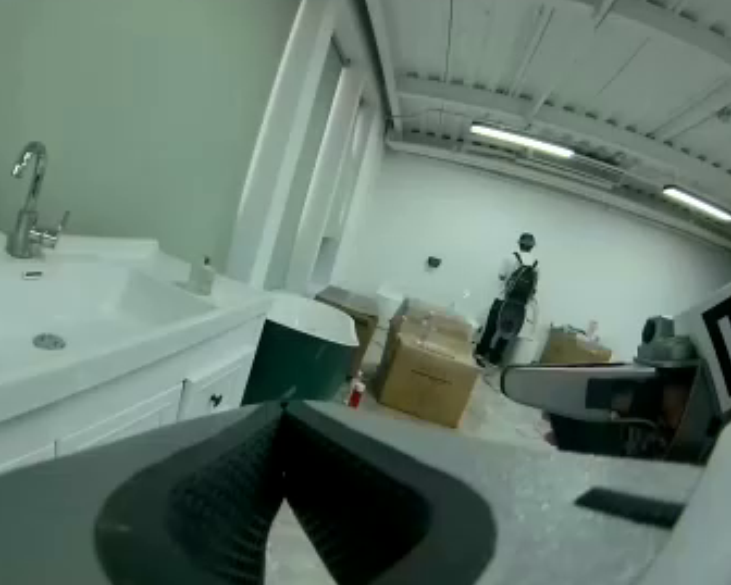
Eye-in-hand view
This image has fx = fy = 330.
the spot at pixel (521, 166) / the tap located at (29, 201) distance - 5.13 m
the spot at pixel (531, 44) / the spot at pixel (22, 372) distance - 3.40 m
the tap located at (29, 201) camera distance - 0.45 m
